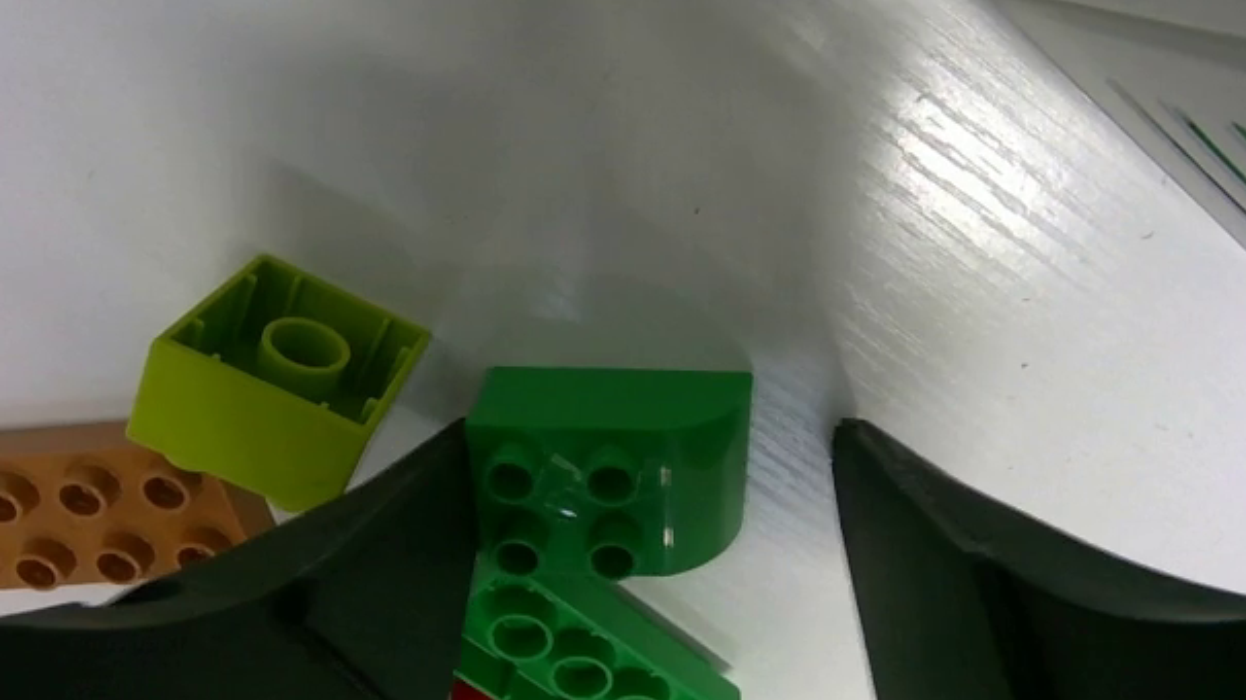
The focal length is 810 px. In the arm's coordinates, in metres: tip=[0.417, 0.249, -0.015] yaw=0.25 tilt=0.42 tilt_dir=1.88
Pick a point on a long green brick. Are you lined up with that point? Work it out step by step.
Long green brick: pixel (598, 676)
Where the gripper would land: (658, 432)
Offset right in the picture ≈ -0.012 m
Offset up in the picture ≈ -0.050 m
Picture right, in the arm's axes = (cos(yaw), sin(yaw)) = (cos(0.25), sin(0.25)) = (0.969, 0.247)
Picture up, in the arm's axes = (-sin(yaw), cos(yaw)) = (-0.247, 0.969)
Move = offset right * picture right + offset up * picture up = -0.012 * (0.969, 0.247) + (-0.050) * (-0.247, 0.969) = (0.001, -0.051) m
New position = tip + move = (0.417, 0.249) + (0.001, -0.051) = (0.418, 0.198) m
Length of the move = sqrt(0.001^2 + (-0.051)^2) = 0.051 m
Lined up (within 0.02 m)? 0.051 >= 0.02, so no
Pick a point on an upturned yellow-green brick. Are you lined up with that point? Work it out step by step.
Upturned yellow-green brick: pixel (279, 377)
Where the gripper would land: (658, 432)
Offset right in the picture ≈ -0.055 m
Offset up in the picture ≈ 0.024 m
Picture right, in the arm's axes = (cos(yaw), sin(yaw)) = (cos(0.25), sin(0.25)) = (0.969, 0.247)
Picture up, in the arm's axes = (-sin(yaw), cos(yaw)) = (-0.247, 0.969)
Move = offset right * picture right + offset up * picture up = -0.055 * (0.969, 0.247) + 0.024 * (-0.247, 0.969) = (-0.059, 0.010) m
New position = tip + move = (0.417, 0.249) + (-0.059, 0.010) = (0.358, 0.259) m
Length of the move = sqrt((-0.059)^2 + 0.010^2) = 0.060 m
Lined up (within 0.02 m)? 0.060 >= 0.02, so no
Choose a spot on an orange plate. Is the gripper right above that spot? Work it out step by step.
Orange plate: pixel (104, 521)
Where the gripper would land: (658, 432)
Offset right in the picture ≈ -0.104 m
Offset up in the picture ≈ -0.017 m
Picture right, in the arm's axes = (cos(yaw), sin(yaw)) = (cos(0.25), sin(0.25)) = (0.969, 0.247)
Picture up, in the arm's axes = (-sin(yaw), cos(yaw)) = (-0.247, 0.969)
Move = offset right * picture right + offset up * picture up = -0.104 * (0.969, 0.247) + (-0.017) * (-0.247, 0.969) = (-0.097, -0.042) m
New position = tip + move = (0.417, 0.249) + (-0.097, -0.042) = (0.320, 0.207) m
Length of the move = sqrt((-0.097)^2 + (-0.042)^2) = 0.106 m
Lined up (within 0.02 m)? 0.106 >= 0.02, so no
